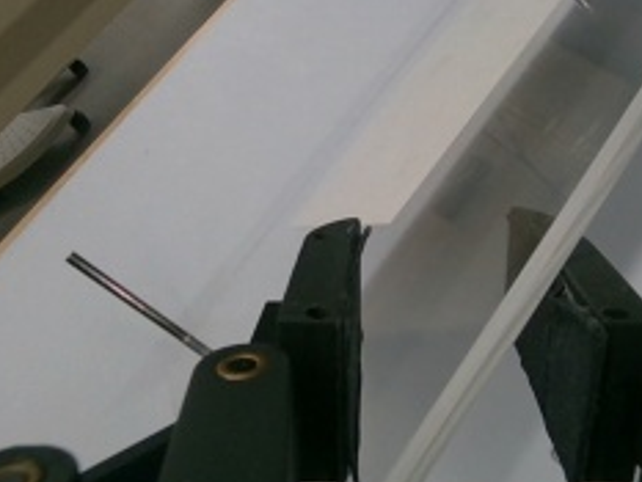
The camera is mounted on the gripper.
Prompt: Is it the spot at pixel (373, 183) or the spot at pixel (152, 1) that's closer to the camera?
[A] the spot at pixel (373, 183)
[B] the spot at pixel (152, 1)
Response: A

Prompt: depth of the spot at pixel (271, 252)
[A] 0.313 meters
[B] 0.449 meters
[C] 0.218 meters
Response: A

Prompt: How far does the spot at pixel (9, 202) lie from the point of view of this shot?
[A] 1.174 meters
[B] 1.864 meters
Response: B

